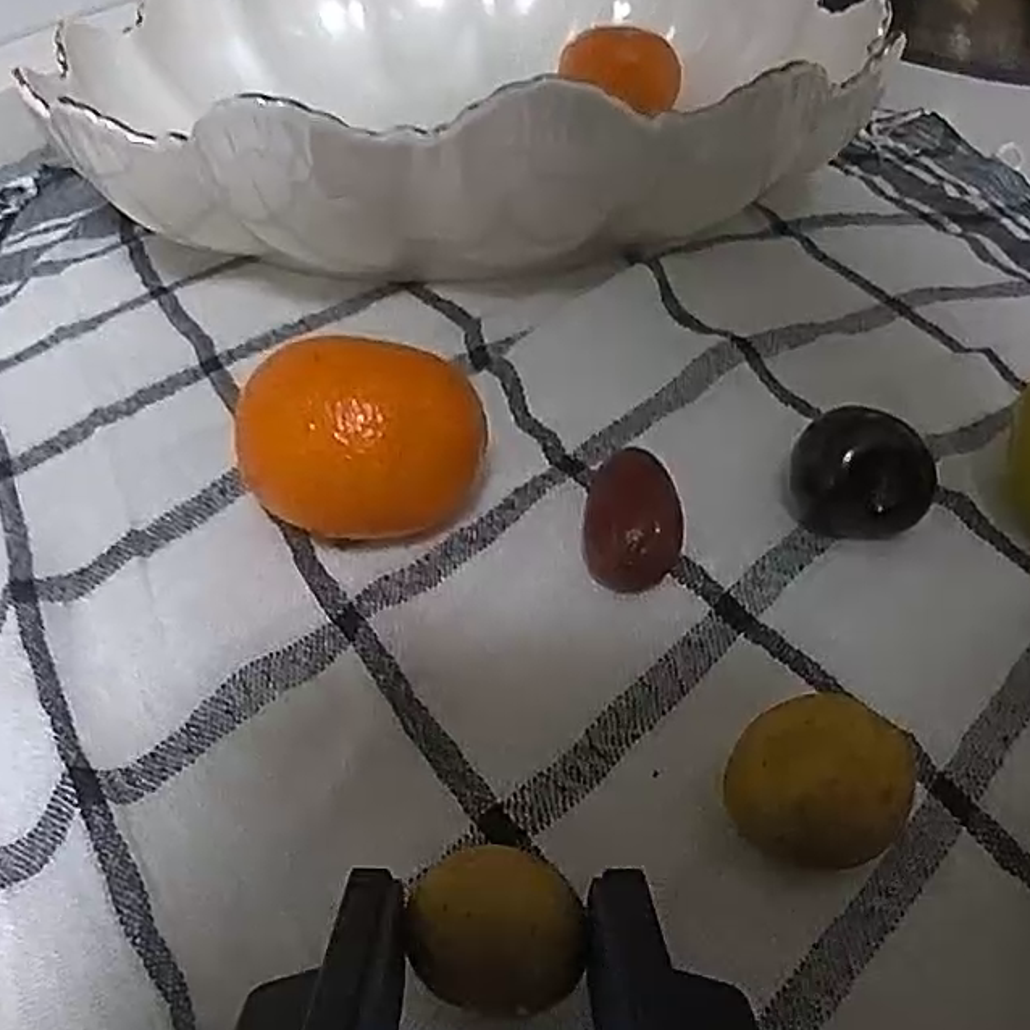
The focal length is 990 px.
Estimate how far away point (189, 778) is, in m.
0.158
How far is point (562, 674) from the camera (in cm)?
17.0
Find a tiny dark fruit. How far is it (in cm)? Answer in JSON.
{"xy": [859, 462], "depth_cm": 17.7}
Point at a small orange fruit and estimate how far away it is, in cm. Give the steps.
Position in the image: (357, 439)
Endpoints: (234, 422), (482, 457)
Apparent size = √((482 − 234)² + (457 − 422)²) = 250 px
Actual size ≈ 4.6 cm
Depth = focal length × actual size ÷ apparent size = 990 × 4.6 ÷ 250 = 18.2 cm
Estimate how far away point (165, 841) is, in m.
0.150
